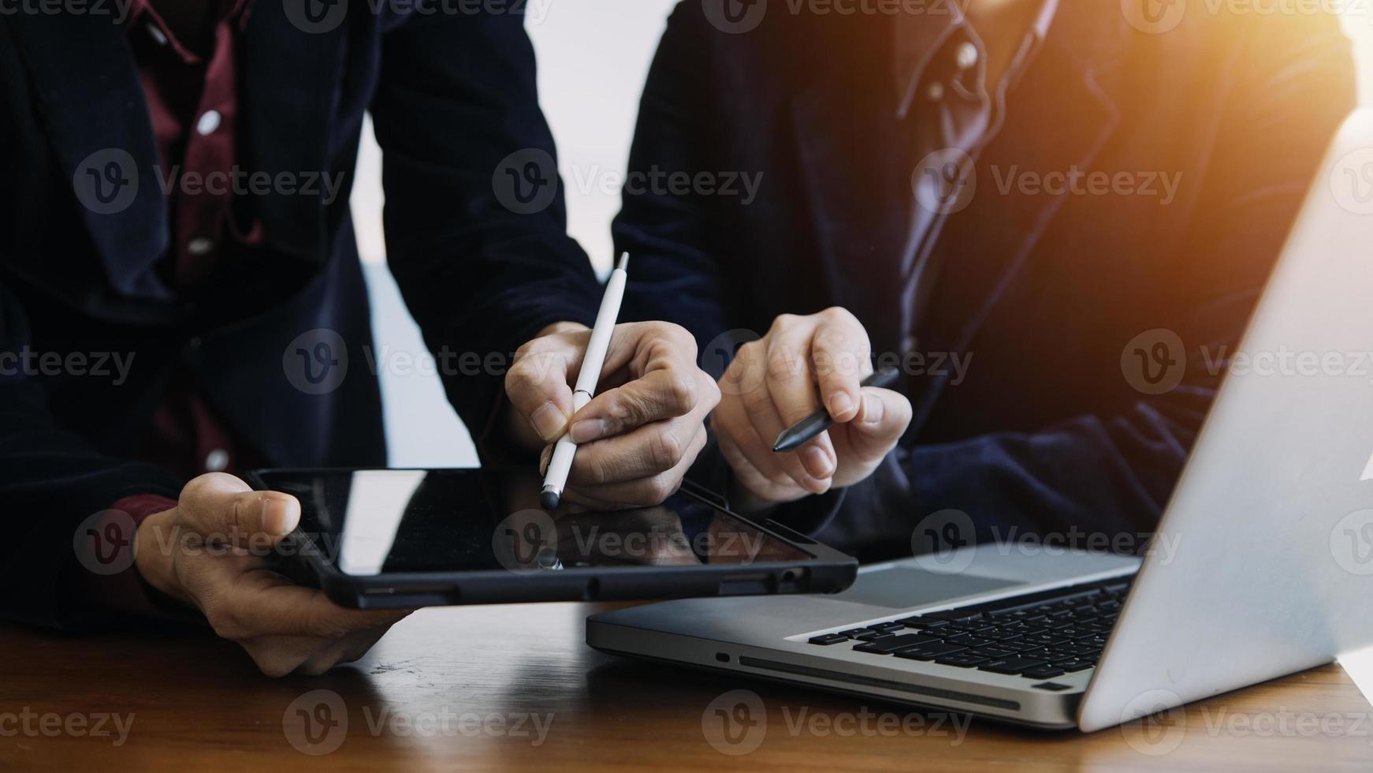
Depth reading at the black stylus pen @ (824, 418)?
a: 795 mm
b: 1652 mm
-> a
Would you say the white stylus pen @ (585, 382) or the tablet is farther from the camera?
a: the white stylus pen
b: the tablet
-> a
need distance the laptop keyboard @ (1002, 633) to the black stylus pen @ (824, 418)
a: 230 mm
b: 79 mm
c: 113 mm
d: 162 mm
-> d
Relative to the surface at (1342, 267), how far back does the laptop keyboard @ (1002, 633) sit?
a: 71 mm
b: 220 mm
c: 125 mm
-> c
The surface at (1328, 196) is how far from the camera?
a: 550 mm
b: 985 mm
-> a
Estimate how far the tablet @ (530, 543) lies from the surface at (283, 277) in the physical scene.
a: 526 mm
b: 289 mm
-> a
